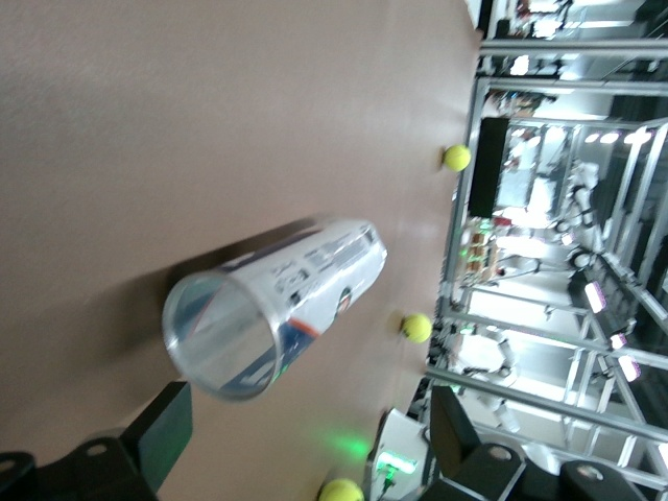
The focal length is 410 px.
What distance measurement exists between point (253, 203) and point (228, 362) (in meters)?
0.116

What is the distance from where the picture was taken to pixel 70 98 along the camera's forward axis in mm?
160

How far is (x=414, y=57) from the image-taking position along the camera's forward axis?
0.633 meters

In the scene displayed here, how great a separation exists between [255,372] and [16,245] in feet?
0.412

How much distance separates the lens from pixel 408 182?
2.440 feet

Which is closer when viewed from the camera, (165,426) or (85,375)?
(165,426)

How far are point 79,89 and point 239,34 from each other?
0.380ft

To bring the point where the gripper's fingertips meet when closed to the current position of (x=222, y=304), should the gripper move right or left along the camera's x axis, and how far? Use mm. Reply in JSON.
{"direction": "left", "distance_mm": 57}

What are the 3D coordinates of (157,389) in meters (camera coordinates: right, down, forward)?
(-0.106, 0.079, 0.235)

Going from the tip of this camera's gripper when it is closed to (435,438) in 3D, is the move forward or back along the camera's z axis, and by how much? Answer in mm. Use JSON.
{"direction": "back", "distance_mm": 23}

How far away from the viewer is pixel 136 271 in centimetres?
20.6

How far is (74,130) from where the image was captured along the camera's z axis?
6.46 inches

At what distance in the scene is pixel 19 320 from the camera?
0.517 ft

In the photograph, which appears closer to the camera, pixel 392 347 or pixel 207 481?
pixel 207 481

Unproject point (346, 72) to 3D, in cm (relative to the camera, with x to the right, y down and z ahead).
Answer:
(0.9, -18.2, 40.2)

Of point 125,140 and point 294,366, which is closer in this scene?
point 125,140

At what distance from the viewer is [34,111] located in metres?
0.149

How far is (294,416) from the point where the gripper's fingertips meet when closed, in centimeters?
29.9

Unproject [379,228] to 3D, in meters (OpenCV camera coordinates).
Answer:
(0.064, -0.041, 0.618)

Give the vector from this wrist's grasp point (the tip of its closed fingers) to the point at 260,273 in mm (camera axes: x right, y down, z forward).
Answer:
(-30, -52, 50)

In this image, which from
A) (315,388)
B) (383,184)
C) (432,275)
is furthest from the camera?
(432,275)

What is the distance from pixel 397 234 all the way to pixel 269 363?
0.547 meters

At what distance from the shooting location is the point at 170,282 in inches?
9.09

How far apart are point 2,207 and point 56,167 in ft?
0.082

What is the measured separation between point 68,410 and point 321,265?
15.1 centimetres

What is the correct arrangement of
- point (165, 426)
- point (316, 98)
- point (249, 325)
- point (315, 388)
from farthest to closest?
1. point (315, 388)
2. point (316, 98)
3. point (249, 325)
4. point (165, 426)

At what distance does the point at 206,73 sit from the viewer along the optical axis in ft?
0.744
